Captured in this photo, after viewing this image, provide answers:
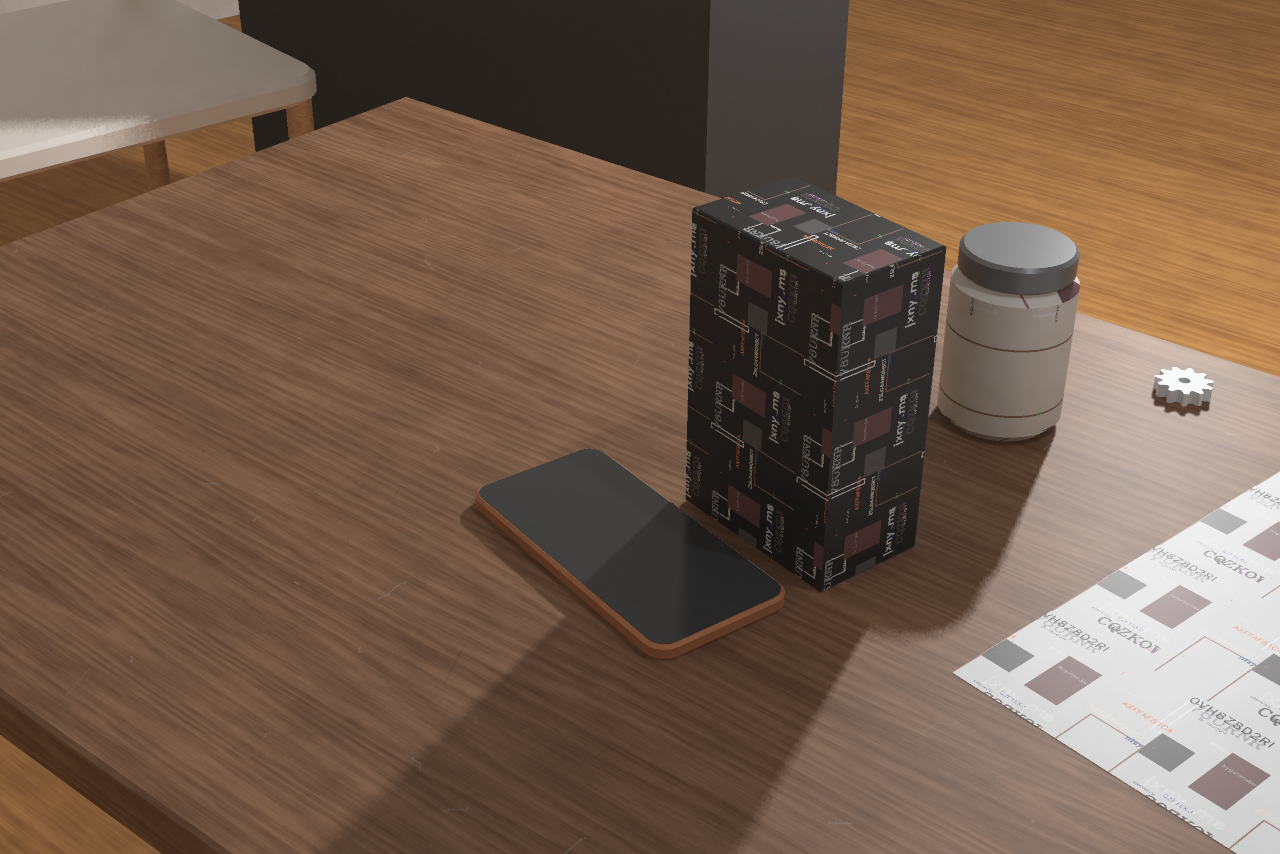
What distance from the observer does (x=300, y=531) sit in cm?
84.5

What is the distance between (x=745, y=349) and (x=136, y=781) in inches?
12.64

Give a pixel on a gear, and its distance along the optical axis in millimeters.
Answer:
(1183,386), 958 millimeters

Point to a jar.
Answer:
[1009, 330]

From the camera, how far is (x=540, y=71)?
1.906 metres

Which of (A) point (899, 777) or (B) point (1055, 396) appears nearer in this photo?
(A) point (899, 777)

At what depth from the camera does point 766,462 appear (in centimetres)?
80.5

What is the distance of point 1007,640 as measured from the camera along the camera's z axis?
2.539ft

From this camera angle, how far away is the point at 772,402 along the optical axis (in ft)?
2.580

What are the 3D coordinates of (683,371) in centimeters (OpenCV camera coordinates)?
(2.5, -3.2, 98.5)

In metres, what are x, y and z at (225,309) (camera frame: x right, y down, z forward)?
(-0.251, -0.071, 1.048)

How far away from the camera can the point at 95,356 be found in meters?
0.996

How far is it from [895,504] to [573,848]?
0.243 meters

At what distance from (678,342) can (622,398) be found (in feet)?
0.242

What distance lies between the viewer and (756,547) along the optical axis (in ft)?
2.733

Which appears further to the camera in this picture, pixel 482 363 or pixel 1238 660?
pixel 482 363

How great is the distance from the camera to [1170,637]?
776mm

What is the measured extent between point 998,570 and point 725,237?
20.6 centimetres

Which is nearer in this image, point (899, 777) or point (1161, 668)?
point (899, 777)
